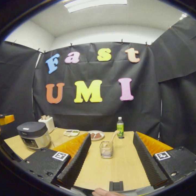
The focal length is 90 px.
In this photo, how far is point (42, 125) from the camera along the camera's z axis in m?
0.53

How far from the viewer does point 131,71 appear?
3.251 ft

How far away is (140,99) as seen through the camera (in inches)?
37.20

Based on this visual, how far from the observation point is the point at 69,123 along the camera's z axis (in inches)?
41.95

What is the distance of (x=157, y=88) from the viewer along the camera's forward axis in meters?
0.89

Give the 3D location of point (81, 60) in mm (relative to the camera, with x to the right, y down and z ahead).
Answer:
(-261, -610, 1124)

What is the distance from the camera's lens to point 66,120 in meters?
1.07

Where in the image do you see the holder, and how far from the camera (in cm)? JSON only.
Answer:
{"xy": [106, 149], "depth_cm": 42.9}

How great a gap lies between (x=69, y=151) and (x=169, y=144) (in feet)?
3.65

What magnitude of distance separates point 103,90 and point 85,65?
47.5 centimetres

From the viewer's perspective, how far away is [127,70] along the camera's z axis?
1.01m

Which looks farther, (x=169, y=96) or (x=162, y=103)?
(x=162, y=103)

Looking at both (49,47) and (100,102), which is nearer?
(100,102)

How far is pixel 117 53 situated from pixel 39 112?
1.47 metres

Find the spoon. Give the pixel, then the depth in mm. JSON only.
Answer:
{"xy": [113, 135], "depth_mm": 528}

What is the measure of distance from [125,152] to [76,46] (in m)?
1.59

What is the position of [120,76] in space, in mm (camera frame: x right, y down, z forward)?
(272, -299, 1023)

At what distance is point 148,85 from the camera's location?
36.51 inches

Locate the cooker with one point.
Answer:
(34, 134)

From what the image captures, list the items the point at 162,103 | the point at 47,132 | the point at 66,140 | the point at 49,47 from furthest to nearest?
the point at 49,47 > the point at 162,103 > the point at 66,140 > the point at 47,132
